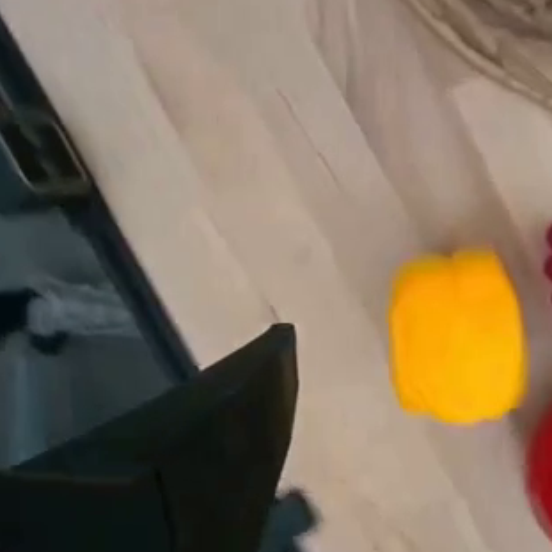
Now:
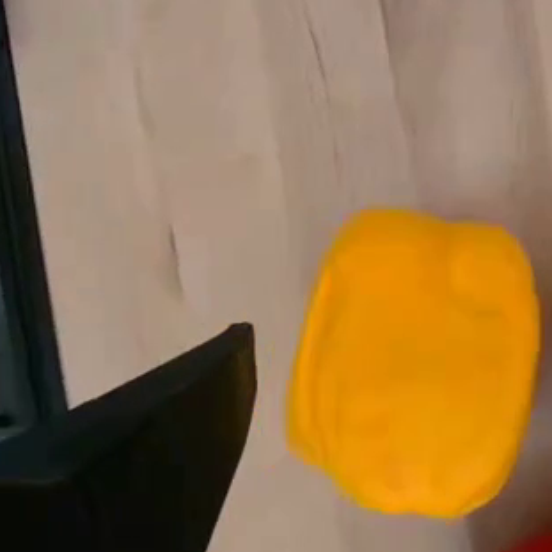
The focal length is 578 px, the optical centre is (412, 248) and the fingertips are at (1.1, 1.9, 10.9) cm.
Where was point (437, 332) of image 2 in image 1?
[465, 321]
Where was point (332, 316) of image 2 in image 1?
[406, 330]
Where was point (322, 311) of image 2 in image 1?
[398, 328]
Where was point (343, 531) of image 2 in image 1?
[432, 438]
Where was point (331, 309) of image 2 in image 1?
[403, 326]
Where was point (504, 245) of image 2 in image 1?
[488, 263]
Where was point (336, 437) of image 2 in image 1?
[429, 393]
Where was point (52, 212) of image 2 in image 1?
[177, 303]
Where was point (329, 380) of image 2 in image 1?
[415, 366]
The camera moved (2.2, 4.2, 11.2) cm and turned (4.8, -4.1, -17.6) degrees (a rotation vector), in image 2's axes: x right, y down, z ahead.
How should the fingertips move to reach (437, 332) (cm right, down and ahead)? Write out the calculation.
Same point in image 1: (465, 321)
Lens distortion: small
Without the rotation = (465, 321) rotated by (-4.8, 4.1, 17.6) degrees = (475, 390)
Shift in y = 390 - 332 = 58 px
Pixels from centre = 390 - 248 = 142 px
Depth = (focal length * move down - pixels from centre * move ahead) / shift = (578 * 4.2 - 142 * 11.2) / 58 = (2427.6 - 1590.4) / 58 = 837.2 / 58 = 14.4 cm
Right of the camera = (x - centre x) * depth / focal length = (437 - 412) * 14.4 / 578 = 0.6 cm
Down from the camera = (y - centre y) * depth / focal length = (332 - 248) * 14.4 / 578 = 2.1 cm
Offset = (right, down, depth) - fingertips = (0.6, 2.1, 14.4) - (1.1, 1.9, 10.9) = (-0.5, 0.2, 3.5) cm
Between the fingers? no
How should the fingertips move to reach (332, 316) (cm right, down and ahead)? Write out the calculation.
Same point in image 1: (406, 330)
Lens distortion: small
Without the rotation = (406, 330) rotated by (-4.8, 4.1, 17.6) degrees = (415, 380)
Shift in x = 415 - 332 = 83 px
Pixels from centre = 415 - 412 = 3 px
Depth = (focal length * move right - pixels from centre * move ahead) / shift = (578 * 2.2 - 3 * 11.2) / 83 = (1271.6 - 33.6) / 83 = 1238 / 83 = 14.9 cm
Right of the camera = (x - centre x) * depth / focal length = (332 - 412) * 14.9 / 578 = -2.1 cm
Down from the camera = (y - centre y) * depth / focal length = (316 - 248) * 14.9 / 578 = 1.8 cm
Offset = (right, down, depth) - fingertips = (-2.1, 1.8, 14.9) - (1.1, 1.9, 10.9) = (-3.2, -0.1, 4.0) cm
Between the fingers? no
